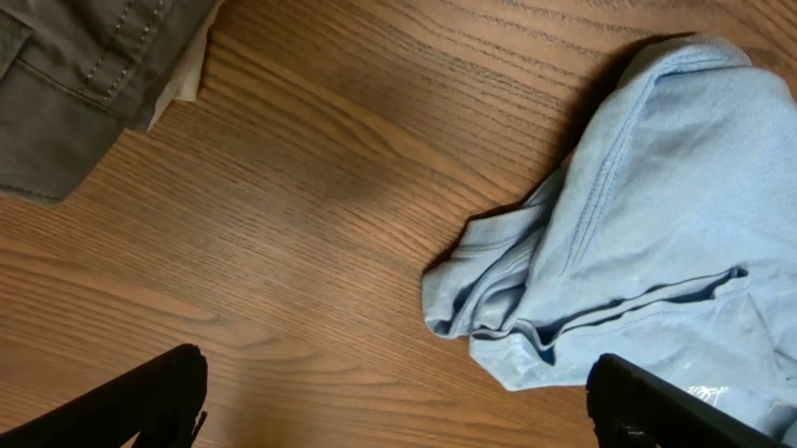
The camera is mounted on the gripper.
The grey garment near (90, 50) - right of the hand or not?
No.
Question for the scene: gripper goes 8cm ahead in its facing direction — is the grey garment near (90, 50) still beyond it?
No.
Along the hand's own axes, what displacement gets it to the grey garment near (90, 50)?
Left 9.1cm, up 6.7cm, forward 5.8cm.
